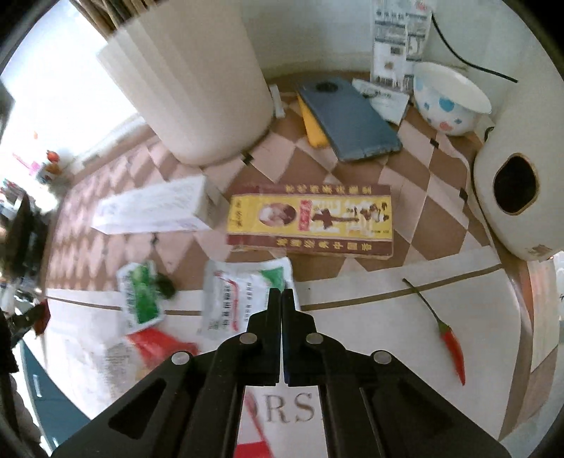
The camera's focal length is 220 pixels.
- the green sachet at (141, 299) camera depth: 0.202 metres.
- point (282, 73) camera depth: 0.282 metres.
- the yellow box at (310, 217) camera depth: 0.179 metres.
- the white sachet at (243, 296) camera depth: 0.181 metres.
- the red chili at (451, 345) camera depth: 0.122 metres.
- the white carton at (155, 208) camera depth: 0.208 metres.
